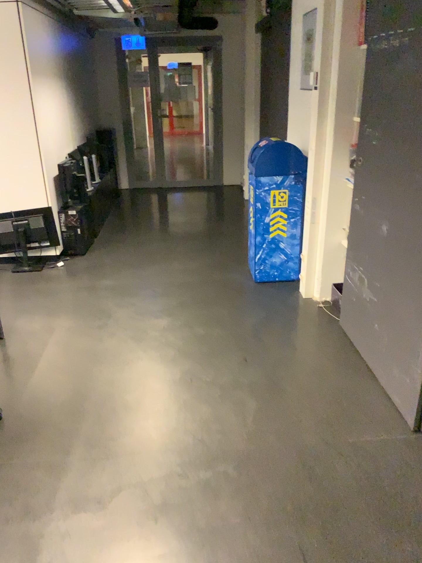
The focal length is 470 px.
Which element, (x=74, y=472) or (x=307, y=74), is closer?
(x=74, y=472)

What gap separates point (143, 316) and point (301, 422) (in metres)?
1.42

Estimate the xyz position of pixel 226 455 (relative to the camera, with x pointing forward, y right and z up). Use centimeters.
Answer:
(201, 7, -77)

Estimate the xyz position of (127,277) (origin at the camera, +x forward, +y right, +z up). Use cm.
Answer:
(391, -69, -1)

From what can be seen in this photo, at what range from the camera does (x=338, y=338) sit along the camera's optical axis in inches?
114

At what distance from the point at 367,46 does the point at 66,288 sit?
269 centimetres

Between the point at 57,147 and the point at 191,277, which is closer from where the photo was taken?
the point at 191,277

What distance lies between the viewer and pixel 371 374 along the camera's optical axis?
2.53 metres

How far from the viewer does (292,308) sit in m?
3.31

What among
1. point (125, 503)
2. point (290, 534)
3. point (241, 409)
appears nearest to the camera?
point (290, 534)

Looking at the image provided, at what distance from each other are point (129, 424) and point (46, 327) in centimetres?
120

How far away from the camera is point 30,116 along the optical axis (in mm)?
3881

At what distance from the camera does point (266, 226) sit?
11.8 feet

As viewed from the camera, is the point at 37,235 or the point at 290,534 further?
the point at 37,235

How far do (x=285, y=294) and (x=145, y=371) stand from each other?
54.1 inches

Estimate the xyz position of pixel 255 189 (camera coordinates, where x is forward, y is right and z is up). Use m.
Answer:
(3.48, 0.33, 0.64)

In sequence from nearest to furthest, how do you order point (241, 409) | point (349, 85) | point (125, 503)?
1. point (125, 503)
2. point (241, 409)
3. point (349, 85)

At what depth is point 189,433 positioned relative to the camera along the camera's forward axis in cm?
214

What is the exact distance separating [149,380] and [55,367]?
1.87 ft

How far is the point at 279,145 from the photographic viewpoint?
3477mm

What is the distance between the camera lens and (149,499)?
1.80 metres

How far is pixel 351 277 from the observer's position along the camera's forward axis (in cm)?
278

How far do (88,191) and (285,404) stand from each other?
3343 mm
